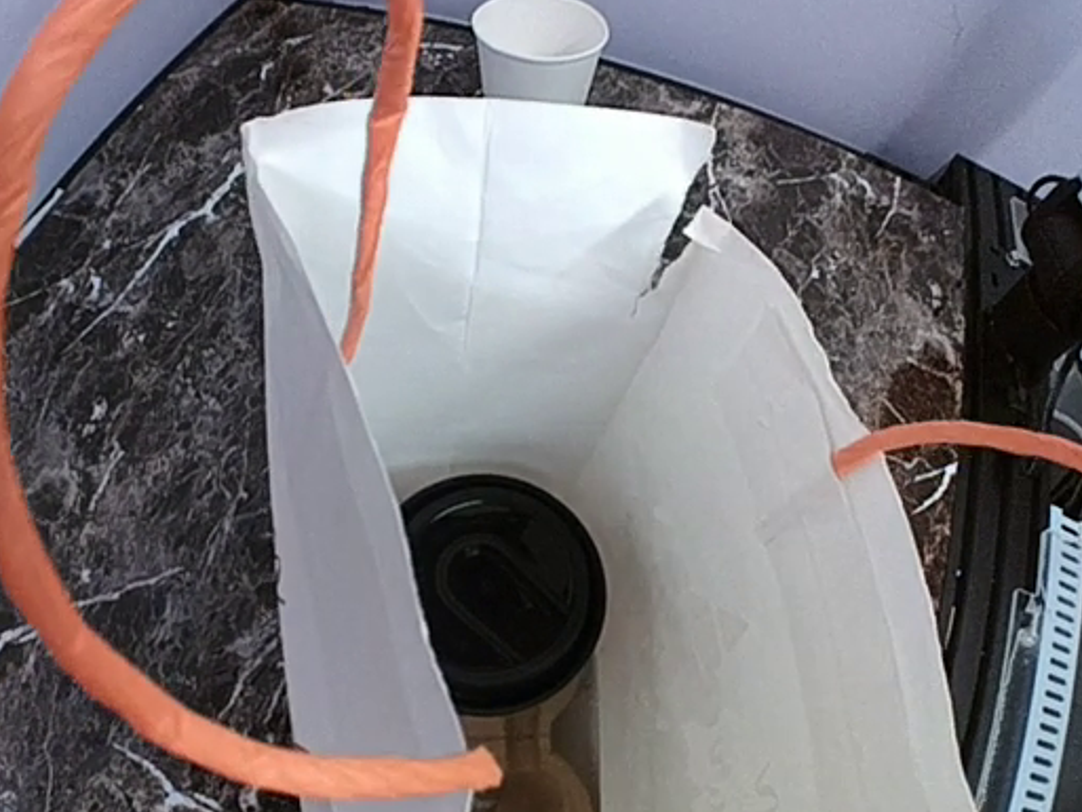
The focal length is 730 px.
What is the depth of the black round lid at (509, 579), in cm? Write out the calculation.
True size ≈ 8.6 cm
Edge pixels: (485, 475), (538, 701)
Apparent size = sqrt((538 - 485)^2 + (701 - 475)^2) = 232 px
Distance from the camera = focal length * true size / apparent size = 730 * 8.6 / 232 = 27.1 cm
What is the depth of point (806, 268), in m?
0.459
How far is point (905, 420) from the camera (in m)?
0.411
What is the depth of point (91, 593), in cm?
38.1
